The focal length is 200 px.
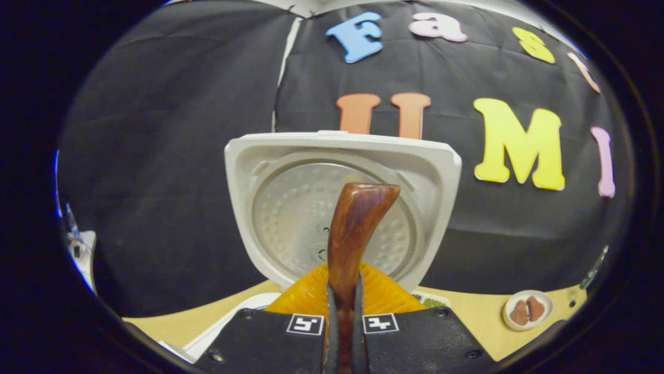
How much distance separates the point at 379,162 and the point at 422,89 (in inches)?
21.51

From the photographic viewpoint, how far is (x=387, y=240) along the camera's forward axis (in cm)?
16.1

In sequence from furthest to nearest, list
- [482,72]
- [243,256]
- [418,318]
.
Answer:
[243,256] → [482,72] → [418,318]

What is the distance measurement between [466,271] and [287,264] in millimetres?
574

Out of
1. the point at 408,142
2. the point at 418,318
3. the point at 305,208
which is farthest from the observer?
the point at 305,208

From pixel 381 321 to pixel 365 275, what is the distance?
5.5 cm

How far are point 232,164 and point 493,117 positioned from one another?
0.67 m

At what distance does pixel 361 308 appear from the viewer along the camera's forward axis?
7.8cm

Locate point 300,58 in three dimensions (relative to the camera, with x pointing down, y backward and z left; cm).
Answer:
(-57.9, -60.9, 13.5)

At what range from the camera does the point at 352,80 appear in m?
0.57

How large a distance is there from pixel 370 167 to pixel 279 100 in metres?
0.65

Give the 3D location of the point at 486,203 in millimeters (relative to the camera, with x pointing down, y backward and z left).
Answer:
(55, -432, -447)

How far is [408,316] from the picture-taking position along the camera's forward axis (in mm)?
62

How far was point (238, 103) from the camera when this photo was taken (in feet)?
2.22

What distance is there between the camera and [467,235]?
1.504ft

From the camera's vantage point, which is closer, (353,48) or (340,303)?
(340,303)

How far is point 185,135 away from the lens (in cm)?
65.0

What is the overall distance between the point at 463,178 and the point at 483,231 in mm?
197

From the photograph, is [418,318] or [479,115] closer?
[418,318]

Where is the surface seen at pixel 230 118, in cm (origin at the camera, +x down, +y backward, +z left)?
(-32.3, -69.2, 43.1)

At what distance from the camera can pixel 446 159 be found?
126 mm

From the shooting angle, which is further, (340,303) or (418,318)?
(340,303)

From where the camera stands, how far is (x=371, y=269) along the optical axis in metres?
0.13
